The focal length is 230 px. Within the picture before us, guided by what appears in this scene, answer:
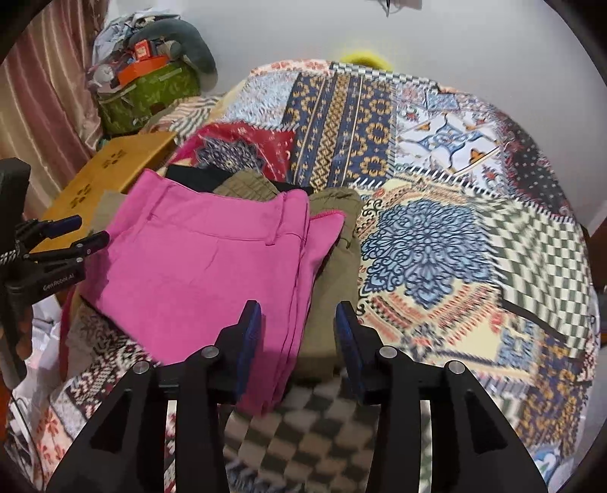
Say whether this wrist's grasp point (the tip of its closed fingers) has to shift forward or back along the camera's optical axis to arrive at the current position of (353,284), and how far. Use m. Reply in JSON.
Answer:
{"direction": "forward", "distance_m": 0.035}

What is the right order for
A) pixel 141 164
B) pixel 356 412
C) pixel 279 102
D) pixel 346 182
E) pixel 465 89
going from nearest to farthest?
pixel 356 412, pixel 346 182, pixel 279 102, pixel 141 164, pixel 465 89

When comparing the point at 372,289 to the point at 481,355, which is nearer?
the point at 481,355

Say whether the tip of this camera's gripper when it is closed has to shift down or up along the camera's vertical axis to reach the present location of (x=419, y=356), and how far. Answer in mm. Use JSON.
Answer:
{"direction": "down", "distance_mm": 23}

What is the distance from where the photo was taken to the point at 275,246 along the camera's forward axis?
0.537 ft

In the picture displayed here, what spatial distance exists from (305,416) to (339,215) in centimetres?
14.4

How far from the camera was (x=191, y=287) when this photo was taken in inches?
6.48

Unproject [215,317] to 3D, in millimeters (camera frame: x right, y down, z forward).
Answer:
(-54, 44, 146)

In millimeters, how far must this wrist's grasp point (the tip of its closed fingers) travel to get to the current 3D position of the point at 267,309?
21

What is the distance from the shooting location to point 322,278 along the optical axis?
0.175 m

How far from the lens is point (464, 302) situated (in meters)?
0.124

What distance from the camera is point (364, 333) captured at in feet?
0.293

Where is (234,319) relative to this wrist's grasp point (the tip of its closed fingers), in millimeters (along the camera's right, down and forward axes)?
(-41, 7, 14)

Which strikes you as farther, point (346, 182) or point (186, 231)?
point (346, 182)

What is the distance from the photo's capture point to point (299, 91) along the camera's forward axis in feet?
1.161

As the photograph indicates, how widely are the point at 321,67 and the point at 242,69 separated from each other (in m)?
0.982

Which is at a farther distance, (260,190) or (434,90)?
(434,90)

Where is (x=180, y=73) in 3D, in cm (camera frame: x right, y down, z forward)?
(-66.7, -103.0, 93.2)

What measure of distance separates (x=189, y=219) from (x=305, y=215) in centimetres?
11.5

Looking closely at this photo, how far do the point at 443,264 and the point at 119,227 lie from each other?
321 millimetres

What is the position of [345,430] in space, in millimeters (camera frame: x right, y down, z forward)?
(24, 90, 91)

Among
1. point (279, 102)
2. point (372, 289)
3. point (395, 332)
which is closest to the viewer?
point (395, 332)

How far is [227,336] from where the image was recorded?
8.7 cm

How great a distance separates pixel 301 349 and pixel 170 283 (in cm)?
11.5

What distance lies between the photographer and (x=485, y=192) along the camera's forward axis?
0.229 m

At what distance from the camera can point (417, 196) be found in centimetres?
23.0

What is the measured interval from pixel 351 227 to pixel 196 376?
0.166m
